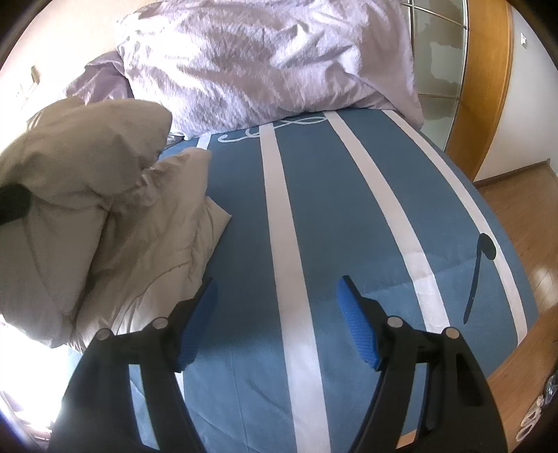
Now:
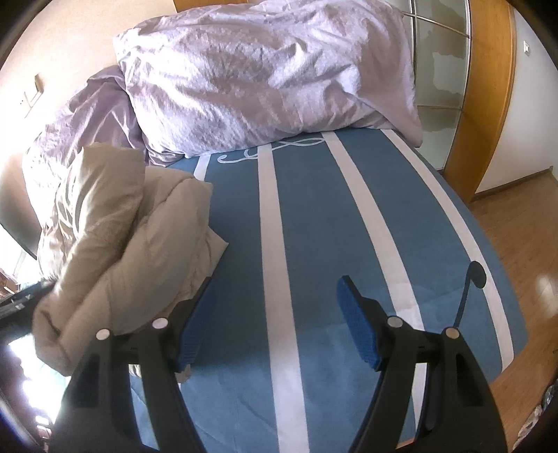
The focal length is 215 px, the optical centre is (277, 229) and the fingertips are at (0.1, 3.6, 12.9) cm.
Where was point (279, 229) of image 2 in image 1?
[286, 200]
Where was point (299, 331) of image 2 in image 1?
[312, 303]
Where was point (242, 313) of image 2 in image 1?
[249, 287]
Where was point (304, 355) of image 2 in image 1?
[320, 330]
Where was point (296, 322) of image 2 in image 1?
[310, 294]
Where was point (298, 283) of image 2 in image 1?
[308, 252]
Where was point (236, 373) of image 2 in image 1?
[244, 353]
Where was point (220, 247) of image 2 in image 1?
[223, 219]
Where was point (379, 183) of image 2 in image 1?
[385, 157]
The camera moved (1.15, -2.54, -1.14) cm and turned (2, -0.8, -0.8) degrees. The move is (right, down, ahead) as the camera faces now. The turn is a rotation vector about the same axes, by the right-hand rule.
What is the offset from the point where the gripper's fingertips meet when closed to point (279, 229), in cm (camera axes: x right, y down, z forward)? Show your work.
Same point in image 1: (286, 200)
Lens distortion: small
With the camera's turn undone = (286, 200) rotated by (-2, 0.8, 0.8) degrees = (289, 208)
Parallax in y = 208 - 229 = -21 px
Pixels from centre = 208 - 229 = -21 px
Depth = (focal length * move down - pixels from centre * move ahead) / parallax = (215 * (-2.54) - (-21) * (-1.14)) / (-21) = (-546.1 - 23.94) / (-21) = -570.04 / (-21) = 27.1 cm
Right of the camera = (x - centre x) * depth / focal length = (279 - 277) * 27.1 / 215 = 0.3 cm
Down from the camera = (y - centre y) * depth / focal length = (229 - 229) * 27.1 / 215 = 0.0 cm
Offset = (right, down, depth) - fingertips = (0.3, 0.0, 27.1) - (0.1, 3.6, 12.9) = (0.2, -3.6, 14.2) cm
Between the fingers? no
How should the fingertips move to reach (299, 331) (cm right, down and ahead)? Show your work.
Same point in image 1: (312, 303)
Lens distortion: too large to triangulate
Estimated depth ~ 18.4 cm
Right of the camera ~ 2.0 cm
Down from the camera ~ 9.6 cm
Offset = (right, down, depth) - fingertips = (2.0, 9.6, 18.4) - (0.1, 3.6, 12.9) = (1.9, 6.0, 5.5) cm
Between the fingers? no
